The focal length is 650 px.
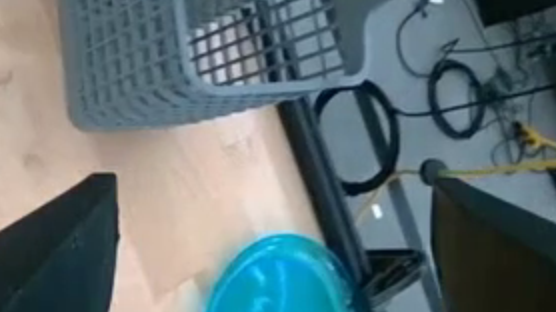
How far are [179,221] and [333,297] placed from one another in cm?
14.1

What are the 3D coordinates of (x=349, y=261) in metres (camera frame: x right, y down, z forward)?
(0.053, 0.079, 0.513)

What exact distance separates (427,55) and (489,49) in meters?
0.39

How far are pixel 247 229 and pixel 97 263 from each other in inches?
15.19

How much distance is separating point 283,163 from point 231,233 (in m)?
0.07

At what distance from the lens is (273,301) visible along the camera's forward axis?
47.4cm

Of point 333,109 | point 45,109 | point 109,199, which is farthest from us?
point 333,109

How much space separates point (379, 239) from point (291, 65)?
1.52 meters

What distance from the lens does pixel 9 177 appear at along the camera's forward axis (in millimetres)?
358

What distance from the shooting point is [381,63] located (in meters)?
1.96

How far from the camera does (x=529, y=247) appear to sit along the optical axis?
8.3 cm

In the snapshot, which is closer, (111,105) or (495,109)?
(111,105)

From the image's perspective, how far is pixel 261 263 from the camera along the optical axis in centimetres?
46.9

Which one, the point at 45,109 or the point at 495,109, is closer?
the point at 45,109

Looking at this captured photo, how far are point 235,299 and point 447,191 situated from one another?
36.5 cm

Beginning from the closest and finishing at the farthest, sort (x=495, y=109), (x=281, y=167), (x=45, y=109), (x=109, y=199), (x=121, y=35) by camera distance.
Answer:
1. (x=109, y=199)
2. (x=121, y=35)
3. (x=45, y=109)
4. (x=281, y=167)
5. (x=495, y=109)

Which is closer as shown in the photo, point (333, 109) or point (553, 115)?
point (333, 109)

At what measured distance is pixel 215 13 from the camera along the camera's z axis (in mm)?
367

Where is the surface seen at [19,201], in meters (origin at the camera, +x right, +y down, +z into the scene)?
(-0.148, 0.026, 0.360)

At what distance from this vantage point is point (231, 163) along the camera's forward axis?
0.47 meters

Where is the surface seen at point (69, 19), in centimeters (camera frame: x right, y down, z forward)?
(-11.9, -7.8, 35.3)

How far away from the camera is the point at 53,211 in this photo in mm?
86

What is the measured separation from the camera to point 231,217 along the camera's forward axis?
1.522 feet
